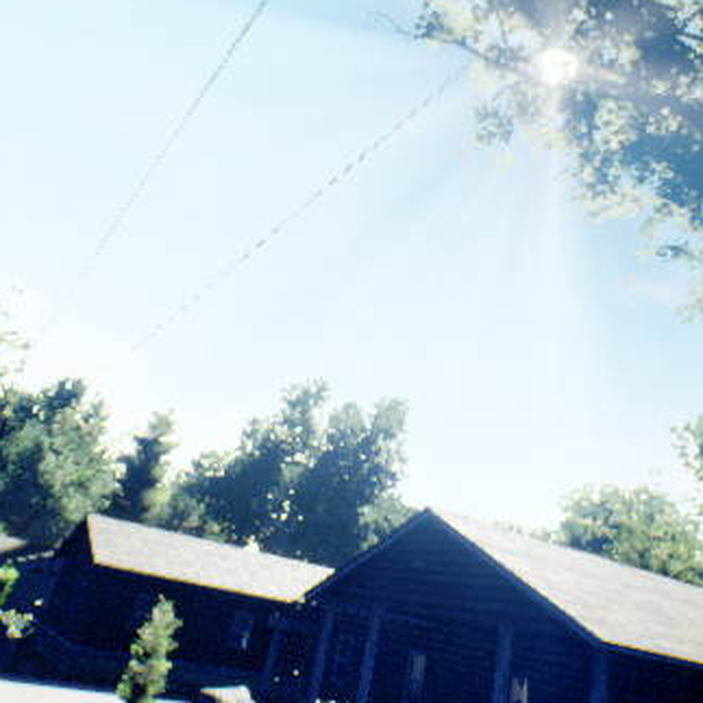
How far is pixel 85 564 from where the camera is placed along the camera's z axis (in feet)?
129

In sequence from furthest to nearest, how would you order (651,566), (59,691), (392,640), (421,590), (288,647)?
(651,566) > (288,647) > (59,691) > (392,640) > (421,590)

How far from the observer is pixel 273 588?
3942 centimetres

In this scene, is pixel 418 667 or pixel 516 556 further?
pixel 418 667

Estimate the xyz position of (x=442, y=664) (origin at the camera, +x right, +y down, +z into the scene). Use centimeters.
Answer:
(313, 971, 2361)

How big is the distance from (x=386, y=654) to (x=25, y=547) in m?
64.7

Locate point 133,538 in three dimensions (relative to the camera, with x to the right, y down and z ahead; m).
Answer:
(-10.89, 9.24, 39.43)

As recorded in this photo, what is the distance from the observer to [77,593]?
38575mm

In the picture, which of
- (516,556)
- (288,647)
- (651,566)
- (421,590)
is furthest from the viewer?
(651,566)

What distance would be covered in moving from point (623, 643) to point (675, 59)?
940cm

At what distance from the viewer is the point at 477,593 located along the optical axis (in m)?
15.6

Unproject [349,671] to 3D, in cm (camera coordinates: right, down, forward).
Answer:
(21, 1165, 2824)

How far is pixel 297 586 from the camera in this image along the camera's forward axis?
41.1m

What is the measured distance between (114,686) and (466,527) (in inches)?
898

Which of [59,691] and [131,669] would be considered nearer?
[131,669]

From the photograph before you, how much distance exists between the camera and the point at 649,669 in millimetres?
16945

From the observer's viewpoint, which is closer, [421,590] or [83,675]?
[421,590]

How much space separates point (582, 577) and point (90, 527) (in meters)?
29.6

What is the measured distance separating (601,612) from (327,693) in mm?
18428

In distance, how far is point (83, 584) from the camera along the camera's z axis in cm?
3844

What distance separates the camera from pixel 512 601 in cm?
1459

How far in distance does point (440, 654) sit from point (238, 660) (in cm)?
1748

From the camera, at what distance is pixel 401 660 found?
25.6 m
